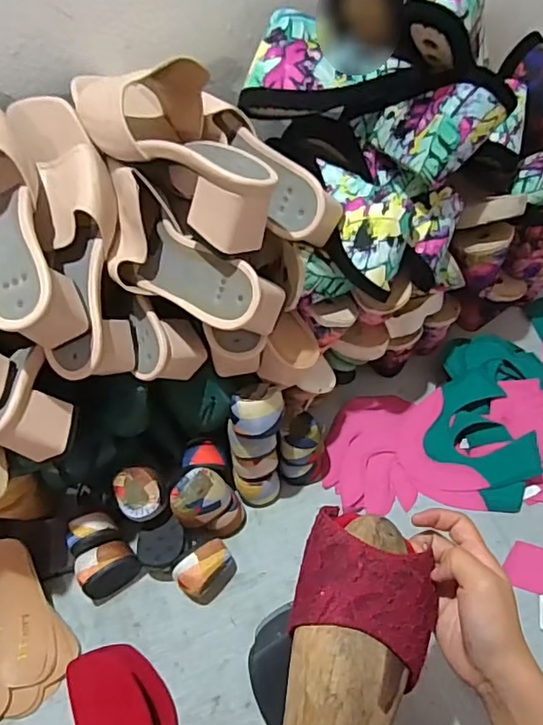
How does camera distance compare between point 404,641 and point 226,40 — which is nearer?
point 404,641

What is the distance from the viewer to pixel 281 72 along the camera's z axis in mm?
552

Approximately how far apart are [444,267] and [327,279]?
0.484ft

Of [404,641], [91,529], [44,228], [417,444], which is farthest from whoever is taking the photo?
[417,444]

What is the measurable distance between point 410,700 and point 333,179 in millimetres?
520

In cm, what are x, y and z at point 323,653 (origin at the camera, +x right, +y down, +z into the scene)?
(3.1, 17.8, 31.1)

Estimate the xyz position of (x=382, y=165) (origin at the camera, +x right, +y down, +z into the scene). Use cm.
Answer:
(12.0, -19.9, 61.8)

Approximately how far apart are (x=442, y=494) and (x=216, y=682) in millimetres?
323

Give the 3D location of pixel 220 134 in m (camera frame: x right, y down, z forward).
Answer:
(-0.043, -0.199, 0.550)

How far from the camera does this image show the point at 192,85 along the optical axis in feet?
1.733

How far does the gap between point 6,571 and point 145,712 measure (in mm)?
227

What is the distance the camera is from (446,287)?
63.0 centimetres

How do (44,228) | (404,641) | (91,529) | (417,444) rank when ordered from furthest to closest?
(417,444)
(91,529)
(44,228)
(404,641)

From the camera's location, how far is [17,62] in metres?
0.552

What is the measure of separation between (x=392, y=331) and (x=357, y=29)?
286mm

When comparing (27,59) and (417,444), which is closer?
(27,59)

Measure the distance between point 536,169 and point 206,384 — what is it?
0.434m

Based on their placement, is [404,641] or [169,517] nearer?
[404,641]

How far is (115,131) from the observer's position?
1.596 ft

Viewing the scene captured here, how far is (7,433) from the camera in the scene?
45.6 cm

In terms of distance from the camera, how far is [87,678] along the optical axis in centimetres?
50.5

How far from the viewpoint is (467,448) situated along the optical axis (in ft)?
2.119

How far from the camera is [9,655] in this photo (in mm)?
549
